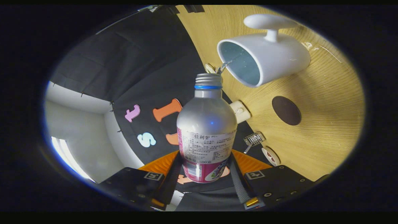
* **point-to-point distance the spot at pixel <209, 140>–the tilted bottle at <207, 128> (centimetres):** 1.3
* **point-to-point distance the spot at pixel <140, 177>–the cup at <262, 57> (centimetres):** 15.6
* **point-to-point distance the spot at pixel <171, 121>–the spot at pixel <194, 110> (centimetres):** 86.0
* **point-to-point distance the spot at pixel <168, 107>–the spot at pixel <146, 125> (centimetres):** 31.3
* **which nearer the spot at pixel <146, 125> or the tilted bottle at <207, 128>:** tilted bottle at <207, 128>
* **sensor-to-cup at <262, 57> distance (centimetres):** 7.6
